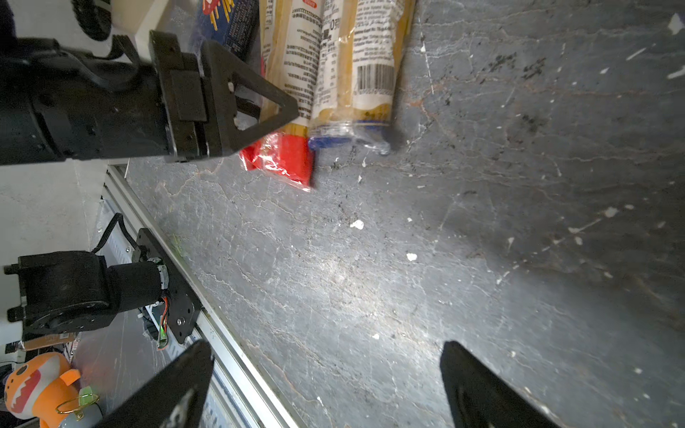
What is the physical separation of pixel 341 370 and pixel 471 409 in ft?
0.540

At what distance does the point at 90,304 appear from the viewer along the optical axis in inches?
11.04

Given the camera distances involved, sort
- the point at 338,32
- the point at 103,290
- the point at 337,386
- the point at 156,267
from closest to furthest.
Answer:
1. the point at 338,32
2. the point at 337,386
3. the point at 103,290
4. the point at 156,267

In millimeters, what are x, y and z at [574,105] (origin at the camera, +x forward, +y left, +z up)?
(144, -147, 61)

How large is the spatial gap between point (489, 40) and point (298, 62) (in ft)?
0.480

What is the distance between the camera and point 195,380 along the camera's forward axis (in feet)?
0.267

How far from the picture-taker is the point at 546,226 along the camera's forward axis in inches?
5.89

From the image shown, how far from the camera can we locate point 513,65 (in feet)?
0.523

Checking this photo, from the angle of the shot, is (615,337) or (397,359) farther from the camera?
(397,359)

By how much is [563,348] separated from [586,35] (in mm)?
174

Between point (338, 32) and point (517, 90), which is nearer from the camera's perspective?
point (517, 90)

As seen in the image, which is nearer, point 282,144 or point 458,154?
point 458,154

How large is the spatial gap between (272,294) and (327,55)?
0.227 m

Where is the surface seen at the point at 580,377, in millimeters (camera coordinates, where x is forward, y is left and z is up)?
(141, -147, -90)

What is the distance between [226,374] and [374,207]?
0.276 meters

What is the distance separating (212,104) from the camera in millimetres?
154

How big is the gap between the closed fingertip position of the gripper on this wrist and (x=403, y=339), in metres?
0.124

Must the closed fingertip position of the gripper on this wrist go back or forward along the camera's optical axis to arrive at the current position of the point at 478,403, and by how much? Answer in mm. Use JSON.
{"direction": "back", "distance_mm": 22}

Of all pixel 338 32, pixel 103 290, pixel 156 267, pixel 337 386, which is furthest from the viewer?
pixel 156 267

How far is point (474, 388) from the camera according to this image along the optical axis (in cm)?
7.3

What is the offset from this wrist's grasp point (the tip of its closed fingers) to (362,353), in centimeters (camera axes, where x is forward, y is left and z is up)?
(11.7, -3.0, -6.5)

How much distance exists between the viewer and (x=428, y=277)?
0.185 metres

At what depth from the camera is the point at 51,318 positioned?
0.842ft

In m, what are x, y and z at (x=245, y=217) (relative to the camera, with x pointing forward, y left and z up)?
(0.293, 0.103, -0.004)

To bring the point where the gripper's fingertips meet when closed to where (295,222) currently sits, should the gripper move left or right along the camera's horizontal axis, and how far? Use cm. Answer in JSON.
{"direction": "left", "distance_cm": 3.4}

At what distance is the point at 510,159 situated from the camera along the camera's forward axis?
0.159 m

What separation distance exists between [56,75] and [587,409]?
0.347m
